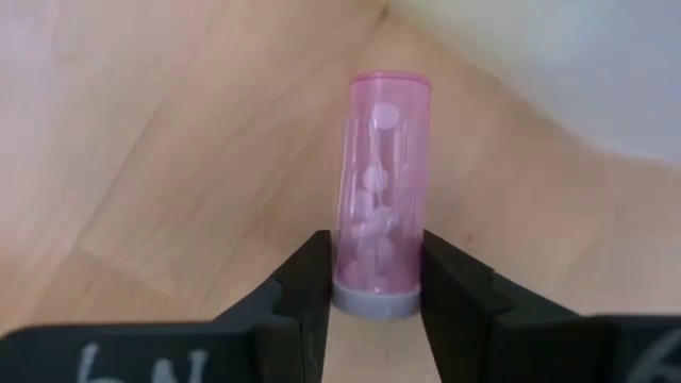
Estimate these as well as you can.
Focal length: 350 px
distance from camera to point (5, 164)? Use cm.
Answer: 10.2 cm
Say the depth of point (162, 66). Use cm.
Answer: 10.2 cm
How far does point (143, 320) lie from the point of view of this shot? Use cm.
Answer: 10.8 cm
is point (604, 60) closer than 20 cm to the camera
Reply YES or NO.
Answer: YES
How much is the distance from point (5, 164) to point (162, 66)? Use cm.
Answer: 5.5 cm
